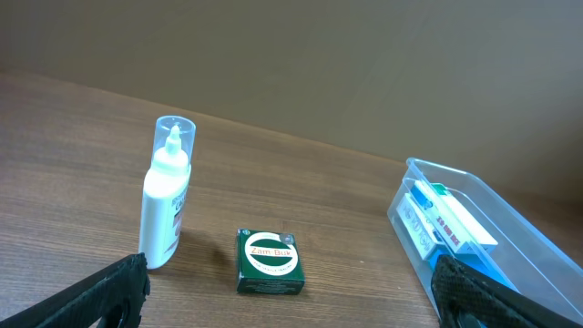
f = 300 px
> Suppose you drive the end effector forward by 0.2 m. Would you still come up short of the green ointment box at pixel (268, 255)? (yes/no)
No.
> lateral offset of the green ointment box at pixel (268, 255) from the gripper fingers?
Lining my fingers up with the green ointment box at pixel (268, 255) takes a sideways move of 2.4 cm left.
